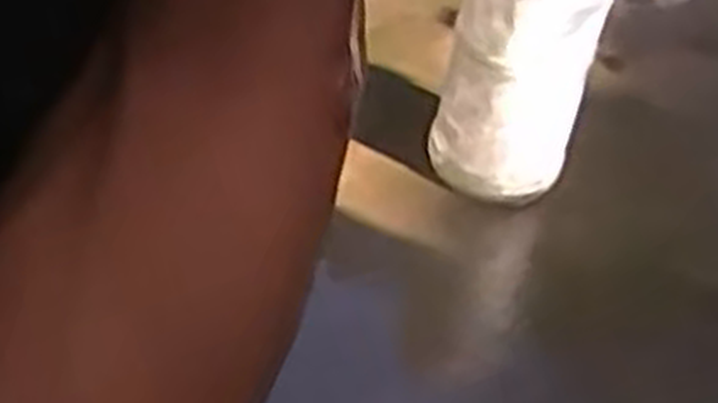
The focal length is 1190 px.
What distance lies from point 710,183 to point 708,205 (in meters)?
0.022

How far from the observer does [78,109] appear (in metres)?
0.273

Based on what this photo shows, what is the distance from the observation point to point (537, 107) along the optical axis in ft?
2.153

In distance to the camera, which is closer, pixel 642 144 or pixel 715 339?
pixel 715 339

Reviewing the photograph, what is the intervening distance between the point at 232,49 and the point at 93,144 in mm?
44

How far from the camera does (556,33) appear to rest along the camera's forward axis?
0.623 metres

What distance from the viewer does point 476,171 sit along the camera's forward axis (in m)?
0.694

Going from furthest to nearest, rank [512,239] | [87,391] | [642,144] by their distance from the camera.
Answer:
[642,144] → [512,239] → [87,391]

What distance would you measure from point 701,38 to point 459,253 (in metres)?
0.314

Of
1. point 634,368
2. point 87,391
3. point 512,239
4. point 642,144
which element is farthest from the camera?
point 642,144

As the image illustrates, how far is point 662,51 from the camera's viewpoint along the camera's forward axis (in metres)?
0.840

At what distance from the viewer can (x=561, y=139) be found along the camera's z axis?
685 millimetres

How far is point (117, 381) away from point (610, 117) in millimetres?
577

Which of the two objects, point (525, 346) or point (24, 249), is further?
point (525, 346)

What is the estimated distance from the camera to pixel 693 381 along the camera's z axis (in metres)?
0.622

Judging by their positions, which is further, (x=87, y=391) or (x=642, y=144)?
(x=642, y=144)

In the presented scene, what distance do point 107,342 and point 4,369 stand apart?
0.025 meters

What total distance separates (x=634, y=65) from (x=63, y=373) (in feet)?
2.067

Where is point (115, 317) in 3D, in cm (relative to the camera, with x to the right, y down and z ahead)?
(-5.4, 2.6, 26.2)

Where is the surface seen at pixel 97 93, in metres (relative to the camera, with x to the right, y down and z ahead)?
(-0.061, -0.025, 0.272)

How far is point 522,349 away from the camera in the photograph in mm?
632

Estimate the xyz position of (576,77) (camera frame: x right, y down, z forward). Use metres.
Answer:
(0.119, -0.069, 0.660)

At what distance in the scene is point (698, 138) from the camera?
0.782 metres
